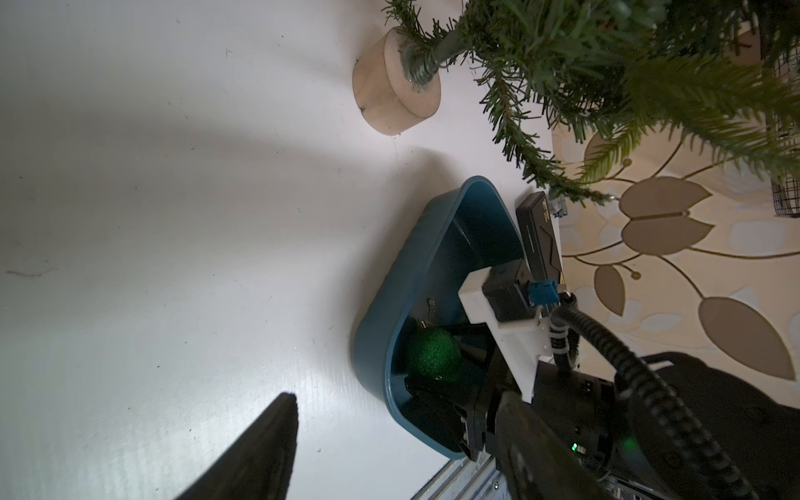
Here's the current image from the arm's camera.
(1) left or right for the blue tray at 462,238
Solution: right
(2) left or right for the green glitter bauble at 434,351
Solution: right
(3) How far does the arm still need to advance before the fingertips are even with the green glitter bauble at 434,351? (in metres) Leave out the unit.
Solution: 0.137
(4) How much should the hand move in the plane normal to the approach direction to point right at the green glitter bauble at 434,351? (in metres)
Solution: right by 0.034, then down by 0.116
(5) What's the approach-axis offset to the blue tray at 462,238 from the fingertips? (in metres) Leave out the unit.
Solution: 0.281
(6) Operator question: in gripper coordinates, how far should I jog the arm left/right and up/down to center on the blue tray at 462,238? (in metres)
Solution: right by 0.086, then down by 0.070
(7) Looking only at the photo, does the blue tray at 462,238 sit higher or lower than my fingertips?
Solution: higher
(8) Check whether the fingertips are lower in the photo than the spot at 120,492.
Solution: no
